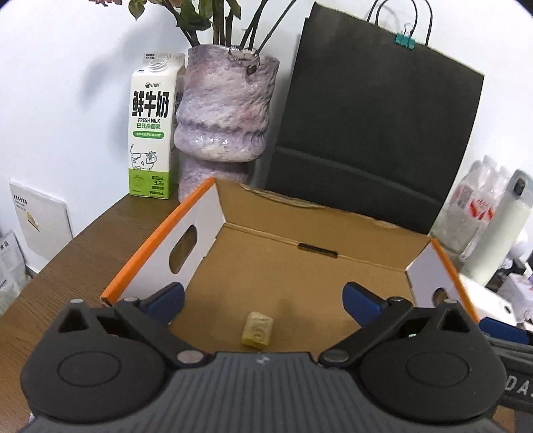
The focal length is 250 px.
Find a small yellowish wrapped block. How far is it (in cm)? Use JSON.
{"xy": [258, 329], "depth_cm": 20.4}
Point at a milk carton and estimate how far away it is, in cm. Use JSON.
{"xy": [152, 133], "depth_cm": 32.5}
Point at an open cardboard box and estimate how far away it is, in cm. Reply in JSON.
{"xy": [283, 240], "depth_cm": 34.2}
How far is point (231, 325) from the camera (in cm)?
21.9
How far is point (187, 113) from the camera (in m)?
0.28
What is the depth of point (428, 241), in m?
0.31
